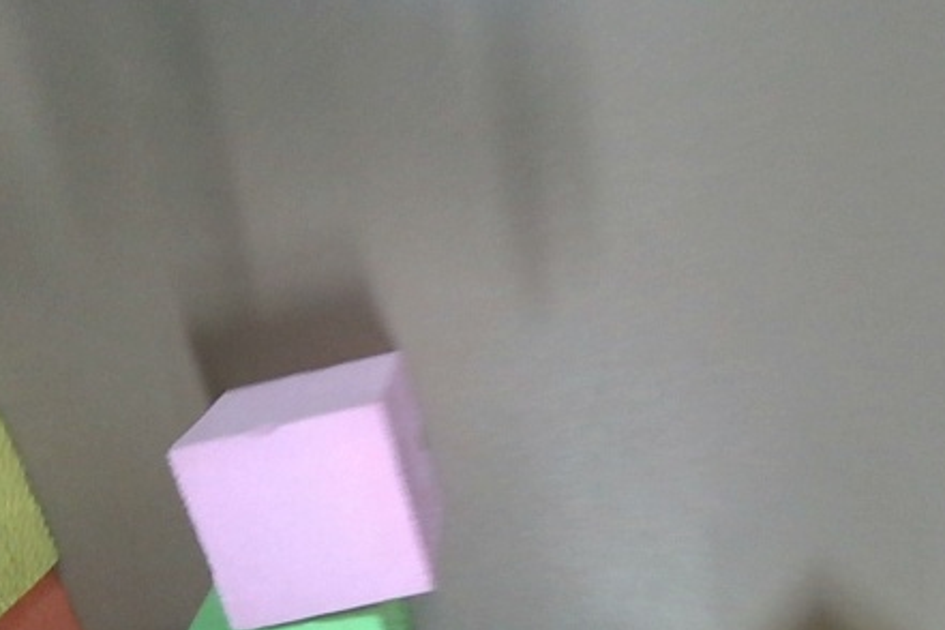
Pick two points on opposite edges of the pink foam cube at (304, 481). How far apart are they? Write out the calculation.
Physical size ~ 7.6 cm
Edges: (281, 380), (335, 612)
Size in the image = sqrt((335 - 281)**2 + (612 - 380)**2) = 238 px
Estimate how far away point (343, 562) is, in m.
0.235
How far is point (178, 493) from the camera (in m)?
0.292
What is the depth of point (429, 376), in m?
0.285
